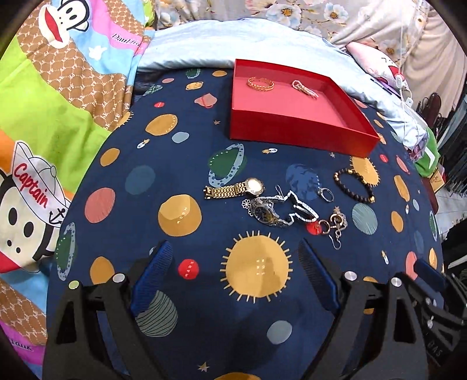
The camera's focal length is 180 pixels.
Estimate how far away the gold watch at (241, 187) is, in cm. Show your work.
Physical span: about 6.6 cm
Edge pixels: (204, 190), (263, 186)
Span in the image = sqrt((263 - 204)^2 + (190 - 186)^2) = 59 px
Depth = focal length * physical span / span in the image = 180 * 6.6 / 59 = 20.1 cm
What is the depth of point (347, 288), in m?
0.06
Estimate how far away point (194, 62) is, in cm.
35.6
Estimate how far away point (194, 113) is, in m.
0.27
